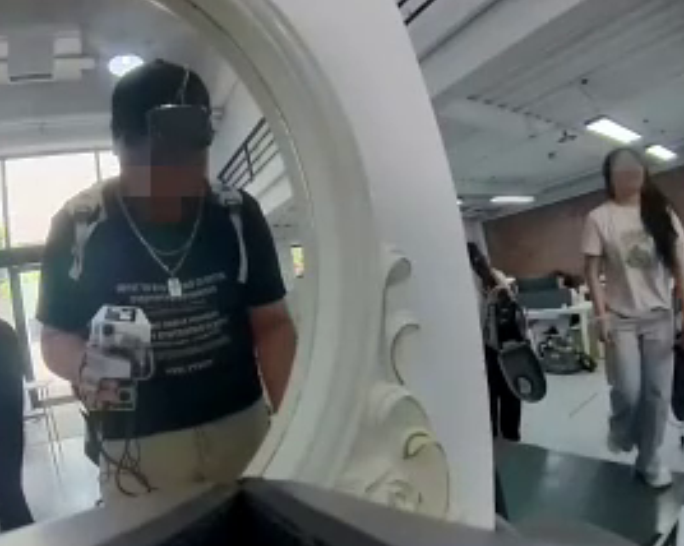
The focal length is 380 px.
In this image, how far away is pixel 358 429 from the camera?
32.9 cm

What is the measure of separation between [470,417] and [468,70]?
3.00m

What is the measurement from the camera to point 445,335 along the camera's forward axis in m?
0.47

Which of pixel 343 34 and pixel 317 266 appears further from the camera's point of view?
pixel 343 34

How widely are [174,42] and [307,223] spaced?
22.0 centimetres

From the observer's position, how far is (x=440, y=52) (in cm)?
301.6

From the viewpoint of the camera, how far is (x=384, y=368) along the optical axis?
0.35 metres

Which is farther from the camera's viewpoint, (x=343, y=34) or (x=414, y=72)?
(x=414, y=72)

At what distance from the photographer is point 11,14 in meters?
0.23

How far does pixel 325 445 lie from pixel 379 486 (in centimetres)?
7.9

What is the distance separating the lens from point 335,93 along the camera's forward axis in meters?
0.35

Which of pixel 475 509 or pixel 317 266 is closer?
pixel 317 266

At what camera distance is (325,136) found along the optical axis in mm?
347

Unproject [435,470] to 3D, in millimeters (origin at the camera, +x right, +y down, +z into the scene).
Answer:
(103, 200, 377)

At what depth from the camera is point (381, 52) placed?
48.7cm

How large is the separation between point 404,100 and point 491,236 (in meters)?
5.83

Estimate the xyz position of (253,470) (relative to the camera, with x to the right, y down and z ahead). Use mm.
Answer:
(-70, 174, 305)
